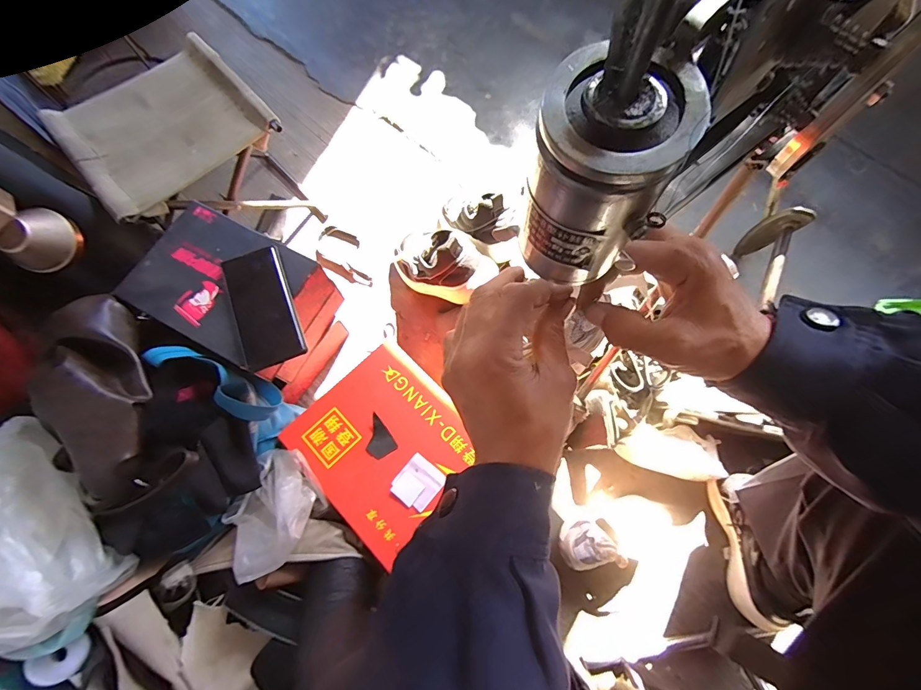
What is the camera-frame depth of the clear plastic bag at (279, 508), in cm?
54.0
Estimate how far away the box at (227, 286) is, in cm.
58.2
